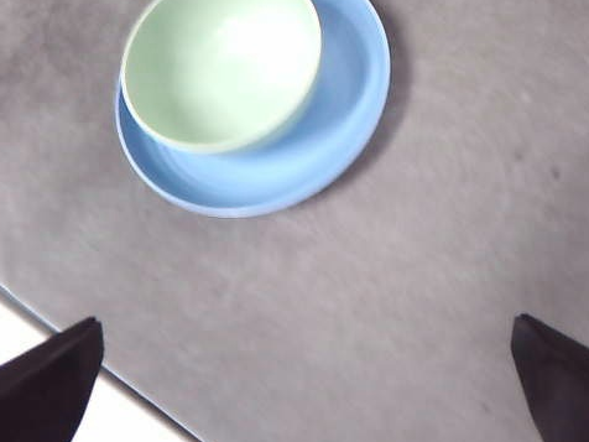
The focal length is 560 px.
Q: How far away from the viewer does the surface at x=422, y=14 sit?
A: 39.6 cm
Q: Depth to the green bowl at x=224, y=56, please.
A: 40.9 cm
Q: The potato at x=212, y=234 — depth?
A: potato not visible
